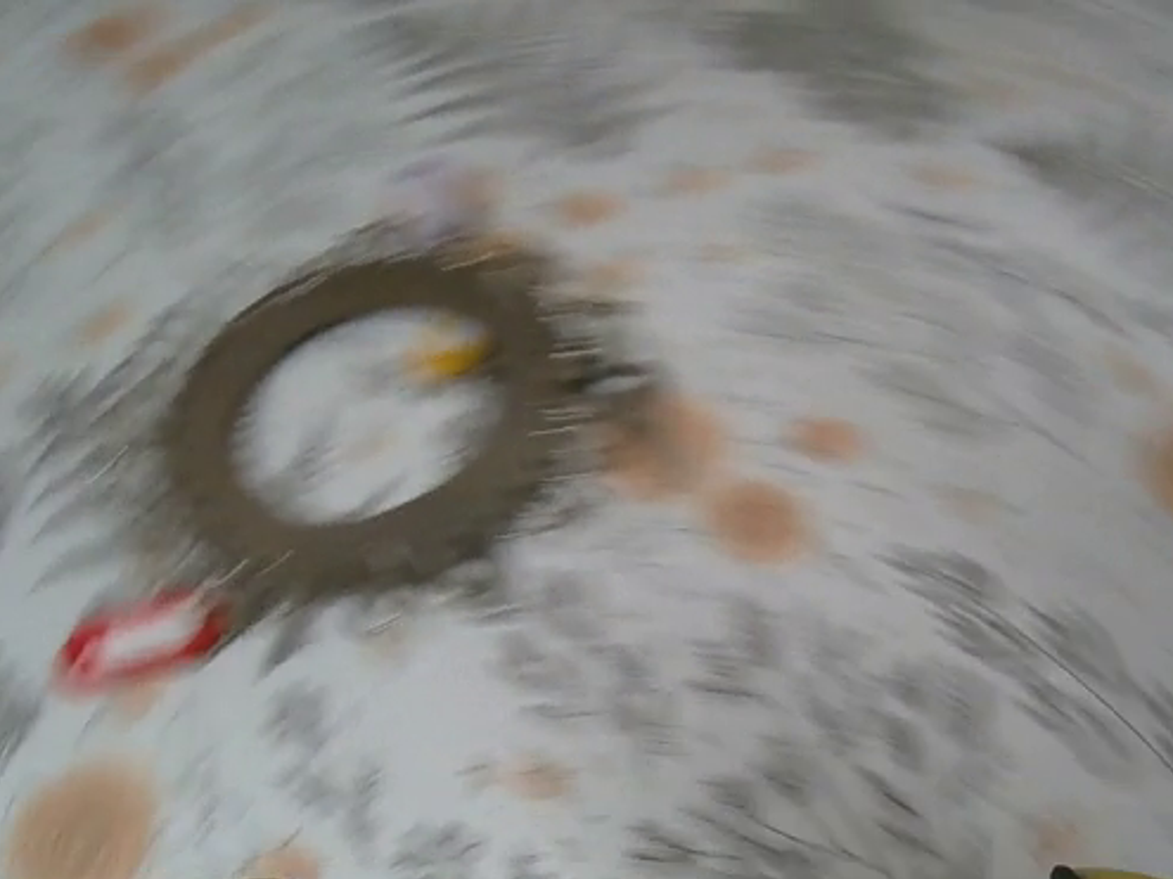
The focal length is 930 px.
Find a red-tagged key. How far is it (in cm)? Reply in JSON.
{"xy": [140, 640], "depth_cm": 26.9}
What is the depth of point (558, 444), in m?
0.292
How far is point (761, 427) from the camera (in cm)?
29.6
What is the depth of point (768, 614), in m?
0.264
